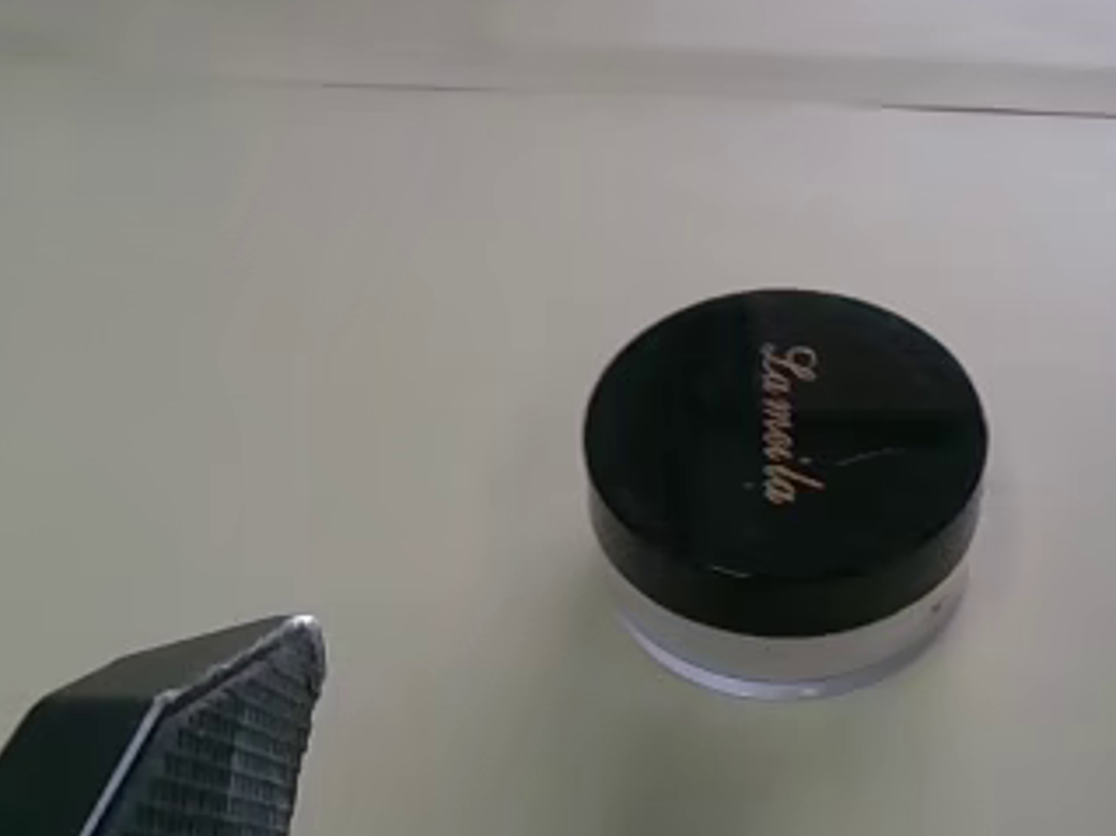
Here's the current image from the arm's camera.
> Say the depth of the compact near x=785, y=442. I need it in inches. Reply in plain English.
From the lens, the compact near x=785, y=442 is about 6.9 inches away.
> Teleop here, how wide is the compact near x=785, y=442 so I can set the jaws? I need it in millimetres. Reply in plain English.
Width-wise, the compact near x=785, y=442 comes in at 48 millimetres.
